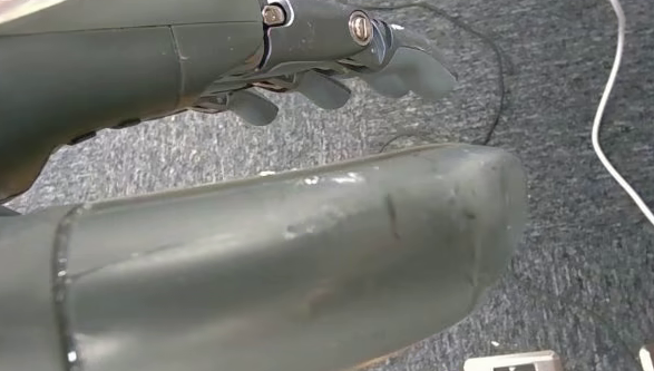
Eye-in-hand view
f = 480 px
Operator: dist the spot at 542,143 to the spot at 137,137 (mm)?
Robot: 684
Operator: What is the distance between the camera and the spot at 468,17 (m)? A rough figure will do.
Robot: 0.79
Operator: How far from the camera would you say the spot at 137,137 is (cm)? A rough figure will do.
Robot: 88
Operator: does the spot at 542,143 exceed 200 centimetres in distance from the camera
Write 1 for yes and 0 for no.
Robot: 0
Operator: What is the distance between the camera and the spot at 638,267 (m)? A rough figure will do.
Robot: 0.61
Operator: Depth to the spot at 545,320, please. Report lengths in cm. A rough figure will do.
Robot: 62
